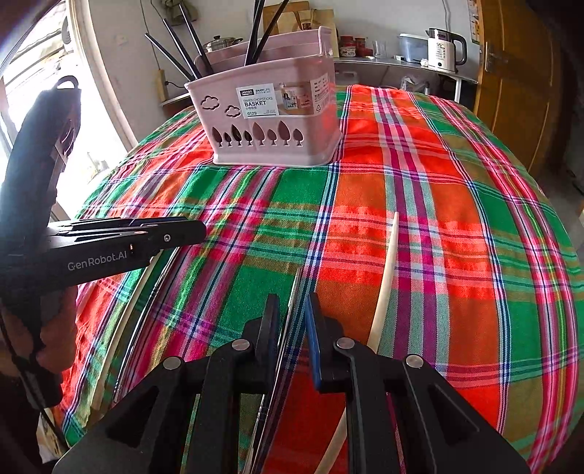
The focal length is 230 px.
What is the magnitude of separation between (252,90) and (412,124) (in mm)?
234

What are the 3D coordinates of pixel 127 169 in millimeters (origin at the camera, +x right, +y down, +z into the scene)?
(-307, -141, 323)

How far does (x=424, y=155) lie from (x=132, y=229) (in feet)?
0.891

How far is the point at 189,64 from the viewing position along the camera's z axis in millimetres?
176

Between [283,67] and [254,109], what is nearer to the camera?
[283,67]

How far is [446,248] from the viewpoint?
0.130m

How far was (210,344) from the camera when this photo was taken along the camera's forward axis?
120mm

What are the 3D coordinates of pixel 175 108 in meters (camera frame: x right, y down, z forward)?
(-0.793, -0.943, 1.190)

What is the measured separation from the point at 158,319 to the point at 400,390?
151mm

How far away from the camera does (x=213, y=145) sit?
0.783 feet

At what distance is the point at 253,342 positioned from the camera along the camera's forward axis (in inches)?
3.10

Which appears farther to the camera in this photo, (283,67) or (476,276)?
(283,67)

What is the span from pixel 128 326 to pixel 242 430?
0.117 meters

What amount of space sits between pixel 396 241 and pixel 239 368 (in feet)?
0.408

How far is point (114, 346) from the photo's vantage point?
0.121 m

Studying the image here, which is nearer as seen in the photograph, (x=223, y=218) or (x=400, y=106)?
(x=223, y=218)

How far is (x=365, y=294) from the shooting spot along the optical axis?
0.124 meters

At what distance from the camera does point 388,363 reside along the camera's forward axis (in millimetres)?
66

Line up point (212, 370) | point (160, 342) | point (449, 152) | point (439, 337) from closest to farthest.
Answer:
point (212, 370) < point (439, 337) < point (160, 342) < point (449, 152)

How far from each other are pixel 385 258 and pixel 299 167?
12.7 centimetres

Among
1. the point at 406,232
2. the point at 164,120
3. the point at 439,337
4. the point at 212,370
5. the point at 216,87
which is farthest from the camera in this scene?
the point at 164,120

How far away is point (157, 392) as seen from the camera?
5.0 centimetres

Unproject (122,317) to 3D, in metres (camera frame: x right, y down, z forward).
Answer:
(-0.136, 0.059, 0.137)
